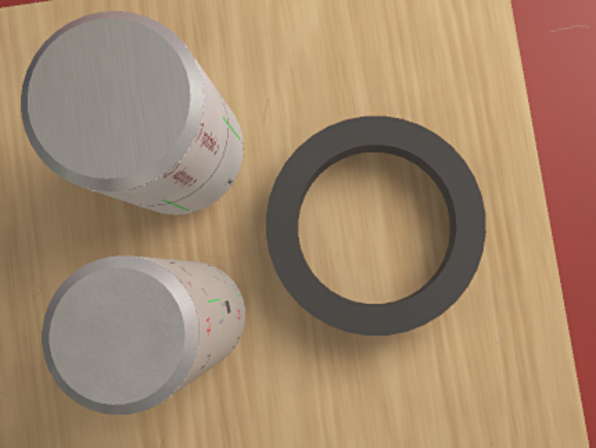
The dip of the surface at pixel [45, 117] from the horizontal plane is 0 degrees.
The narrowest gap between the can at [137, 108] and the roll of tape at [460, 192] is 2.1 cm.
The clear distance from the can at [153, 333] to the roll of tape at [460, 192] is 2.1 cm.
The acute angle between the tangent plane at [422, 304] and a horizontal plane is 0 degrees.
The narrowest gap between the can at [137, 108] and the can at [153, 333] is 2.4 cm.
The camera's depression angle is 85 degrees.
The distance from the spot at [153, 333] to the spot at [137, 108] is 8.0 cm.
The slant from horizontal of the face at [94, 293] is 0 degrees.
